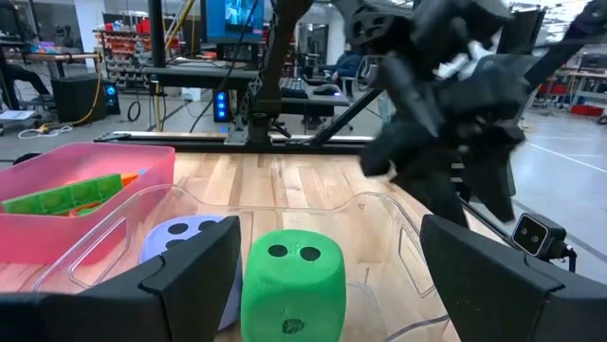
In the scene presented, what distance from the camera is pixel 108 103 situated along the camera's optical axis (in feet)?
14.224

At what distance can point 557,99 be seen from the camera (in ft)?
15.473

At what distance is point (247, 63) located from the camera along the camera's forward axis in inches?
53.54

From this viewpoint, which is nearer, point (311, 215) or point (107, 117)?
point (311, 215)

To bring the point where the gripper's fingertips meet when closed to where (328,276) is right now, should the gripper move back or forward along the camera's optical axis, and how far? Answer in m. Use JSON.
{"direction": "forward", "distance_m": 0.120}

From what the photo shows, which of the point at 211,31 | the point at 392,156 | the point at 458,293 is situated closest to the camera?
the point at 458,293

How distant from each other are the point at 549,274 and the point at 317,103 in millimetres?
1172

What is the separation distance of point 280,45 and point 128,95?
528.4cm

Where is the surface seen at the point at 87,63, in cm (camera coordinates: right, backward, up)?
(-312.1, -434.4, 158.7)

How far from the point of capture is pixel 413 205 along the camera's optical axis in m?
0.543

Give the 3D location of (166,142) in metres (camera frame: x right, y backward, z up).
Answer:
(-0.349, -0.765, 0.079)

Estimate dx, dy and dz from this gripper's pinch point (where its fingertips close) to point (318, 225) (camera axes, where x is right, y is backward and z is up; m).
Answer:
(0.008, -0.356, -0.058)

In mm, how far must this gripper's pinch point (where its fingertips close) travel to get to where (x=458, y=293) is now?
43

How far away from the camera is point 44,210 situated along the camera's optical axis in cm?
37.3

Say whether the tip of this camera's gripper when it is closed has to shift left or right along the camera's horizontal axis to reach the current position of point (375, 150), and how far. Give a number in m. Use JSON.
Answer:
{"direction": "right", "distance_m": 0.050}

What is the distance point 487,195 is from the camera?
1.010 ft

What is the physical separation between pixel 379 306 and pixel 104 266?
0.315m

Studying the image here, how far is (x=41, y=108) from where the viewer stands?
380.7 cm

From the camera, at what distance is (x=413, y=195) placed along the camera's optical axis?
28.5cm

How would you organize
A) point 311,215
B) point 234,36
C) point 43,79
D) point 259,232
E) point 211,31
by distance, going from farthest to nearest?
point 43,79, point 234,36, point 211,31, point 311,215, point 259,232

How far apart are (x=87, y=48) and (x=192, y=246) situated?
218.25 inches

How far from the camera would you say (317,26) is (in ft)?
12.249

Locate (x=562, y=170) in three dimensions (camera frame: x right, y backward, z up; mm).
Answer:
(2799, -3318, 43)

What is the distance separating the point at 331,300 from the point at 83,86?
4.750 metres

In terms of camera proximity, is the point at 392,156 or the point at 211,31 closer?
the point at 392,156

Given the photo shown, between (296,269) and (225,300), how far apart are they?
14.5cm

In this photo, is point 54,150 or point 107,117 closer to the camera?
point 54,150
